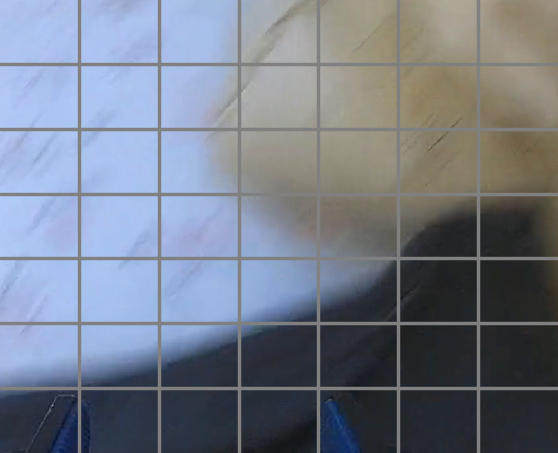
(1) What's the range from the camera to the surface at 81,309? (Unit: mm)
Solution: Depth: 230 mm.
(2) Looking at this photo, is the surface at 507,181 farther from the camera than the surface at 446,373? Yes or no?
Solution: no
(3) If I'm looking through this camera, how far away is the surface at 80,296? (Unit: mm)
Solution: 234 mm or so.
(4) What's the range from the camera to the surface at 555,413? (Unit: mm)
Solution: It's roughly 218 mm from the lens.
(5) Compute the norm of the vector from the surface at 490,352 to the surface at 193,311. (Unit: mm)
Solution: It comes to 146 mm.
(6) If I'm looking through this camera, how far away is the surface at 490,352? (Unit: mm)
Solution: About 234 mm.
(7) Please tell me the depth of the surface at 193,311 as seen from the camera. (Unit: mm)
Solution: I'd estimate 236 mm.
